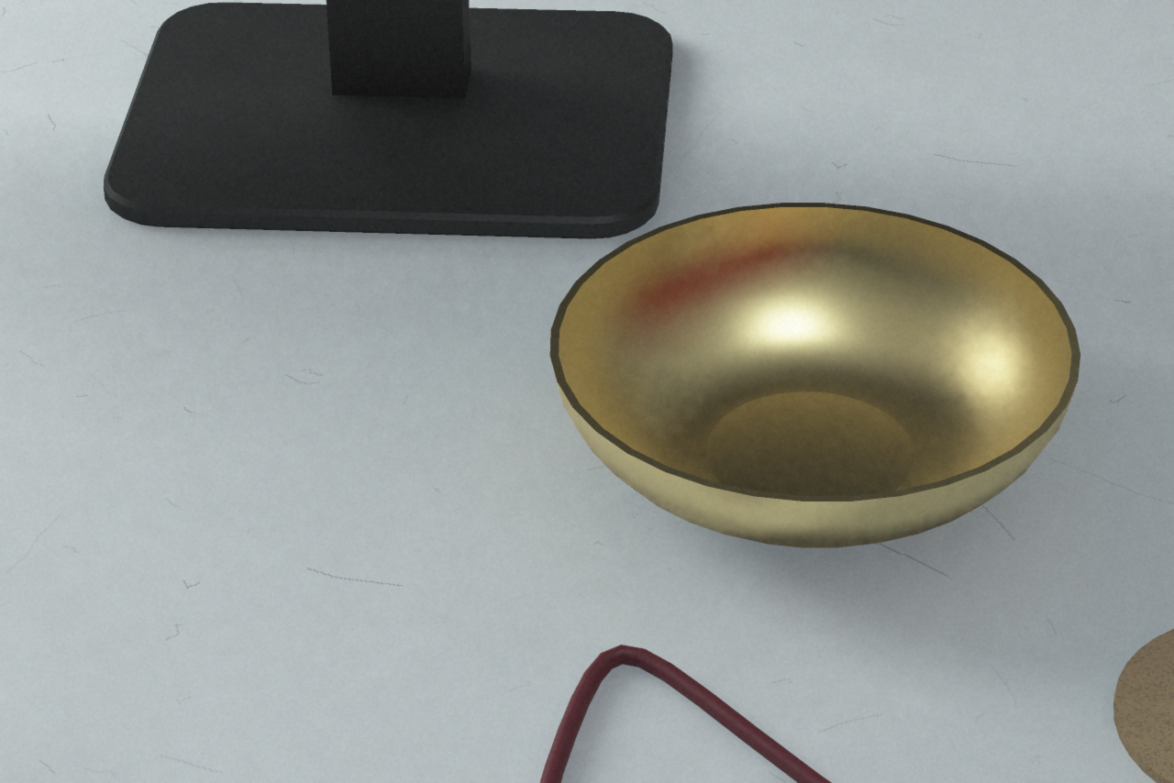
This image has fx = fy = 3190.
- How far away from the viewer does the bowl at [814, 370] sit? Report lengths in cm. Format: JSON
- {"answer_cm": 115.2}
- How far away from the viewer does the spot at [597, 271] sit? Report lengths in cm. Format: JSON
- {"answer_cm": 112.5}
- How far away from the viewer does the spot at [511, 195] sit? Report lengths in cm. Format: JSON
- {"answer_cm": 124.3}
- How far away from the viewer does the monitor at [397, 120] sit? Report lengths in cm. Format: JSON
- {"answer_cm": 129.1}
- How far away from the viewer does the spot at [1142, 416] sit? Report lengths in cm. Format: JSON
- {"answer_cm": 113.6}
- How far away from the viewer does the spot at [1124, 223] sit? Report lengths in cm. Format: JSON
- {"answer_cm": 124.1}
